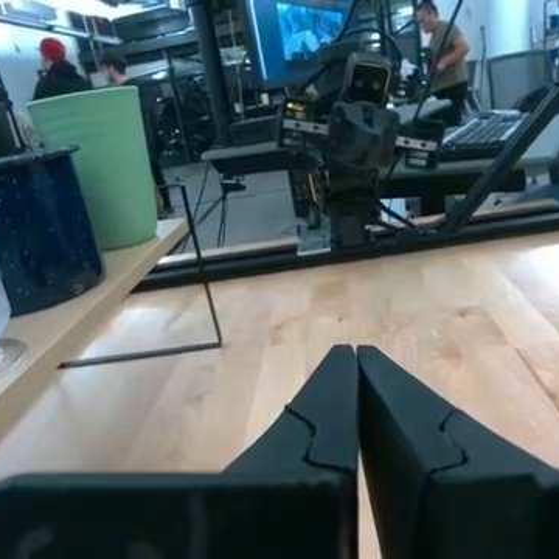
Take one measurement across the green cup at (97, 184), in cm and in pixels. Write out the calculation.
Physical span ≈ 12.3 cm
Opposite edges: (81, 92), (109, 249)
Span in pixels = √((109 − 81)² + (249 − 92)²) = 159 px
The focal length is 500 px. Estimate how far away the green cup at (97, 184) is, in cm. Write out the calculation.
Depth = focal length × physical span / span in pixels = 500 × 12.3 / 159 = 38.7 cm
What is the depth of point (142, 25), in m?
4.224
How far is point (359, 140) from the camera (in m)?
0.504
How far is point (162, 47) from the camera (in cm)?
428.5
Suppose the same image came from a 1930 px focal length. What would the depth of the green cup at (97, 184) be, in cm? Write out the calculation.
Depth = focal length × physical span / span in pixels = 1930 × 12.3 / 159 = 149.3 cm
